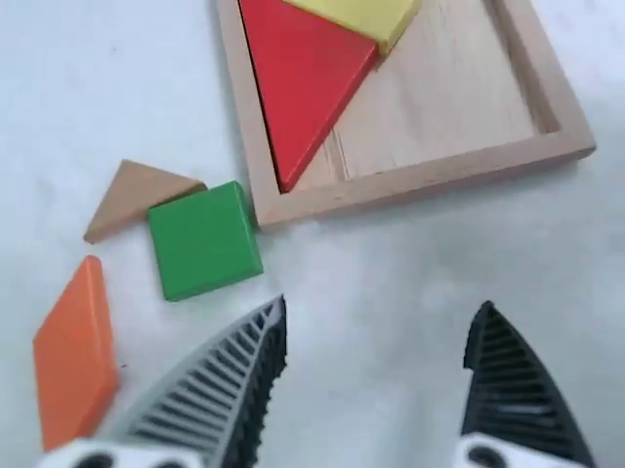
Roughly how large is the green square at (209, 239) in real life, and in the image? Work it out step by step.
Real size: about 3.4 cm
Opposite edges: (156, 256), (251, 226)
Size in pixels = sqrt((251 - 156)^2 + (256 - 226)^2) = 100 px
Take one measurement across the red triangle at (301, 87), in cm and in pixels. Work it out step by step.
Real size: about 4.1 cm
Opposite edges: (261, 96), (366, 73)
Size in pixels = sqrt((366 - 261)^2 + (96 - 73)^2) = 107 px
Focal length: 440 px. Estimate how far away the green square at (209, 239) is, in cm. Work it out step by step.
Distance = focal length * real size / size in pixels = 440 * 3.4 / 100 = 15.0 cm
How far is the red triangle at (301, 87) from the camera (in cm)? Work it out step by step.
Distance = focal length * real size / size in pixels = 440 * 4.1 / 107 = 16.9 cm
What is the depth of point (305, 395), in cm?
14.1
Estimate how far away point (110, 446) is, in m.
0.073
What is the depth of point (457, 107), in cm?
16.2
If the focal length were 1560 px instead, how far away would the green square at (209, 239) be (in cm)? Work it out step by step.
Distance = focal length * real size / size in pixels = 1560 * 3.4 / 100 = 53.0 cm
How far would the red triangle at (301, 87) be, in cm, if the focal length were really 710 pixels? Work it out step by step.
Distance = focal length * real size / size in pixels = 710 * 4.1 / 107 = 27.2 cm
